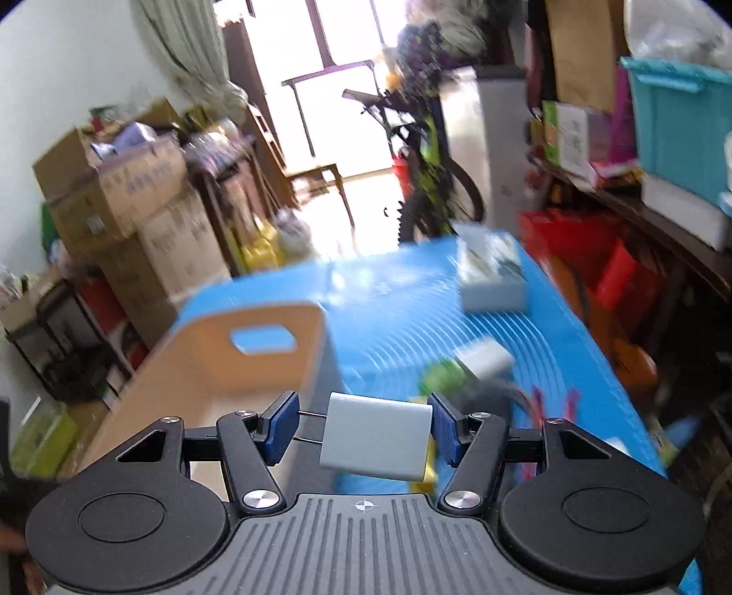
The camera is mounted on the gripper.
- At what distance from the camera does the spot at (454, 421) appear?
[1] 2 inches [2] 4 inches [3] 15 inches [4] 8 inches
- 2
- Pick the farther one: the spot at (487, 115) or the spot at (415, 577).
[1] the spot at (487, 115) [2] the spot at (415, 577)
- 1
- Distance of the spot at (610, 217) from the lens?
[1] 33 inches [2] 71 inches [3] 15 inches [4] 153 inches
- 1
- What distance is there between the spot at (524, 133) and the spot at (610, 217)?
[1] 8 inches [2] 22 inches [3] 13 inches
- 2
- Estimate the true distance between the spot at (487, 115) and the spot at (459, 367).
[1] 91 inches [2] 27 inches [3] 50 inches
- 3
